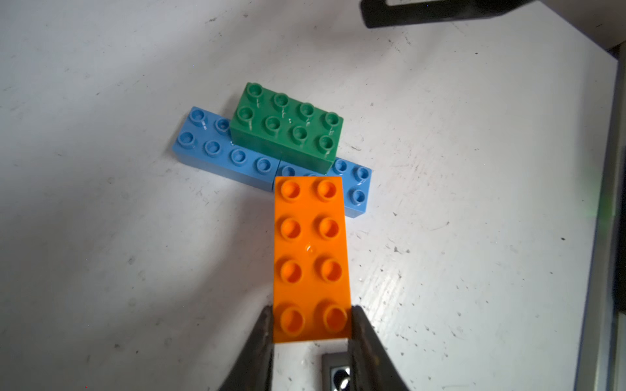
Prompt: Determine the physical width of the orange oblong plastic brick at (311, 279). (Unit: cm)
Response: ~3.0 cm.

Prompt: I'd like the distance from the camera to the dark green brick at (283, 128). (Unit: cm)
Response: ~13.2 cm.

Prompt: Length of the dark green brick at (283, 128) (longest side) (cm)?
Response: ~6.2 cm.

Prompt: Estimate the distance that separates the blue brick at (203, 148) and the orange oblong plastic brick at (311, 279). (Unit: cm)
Response: ~10.2 cm.

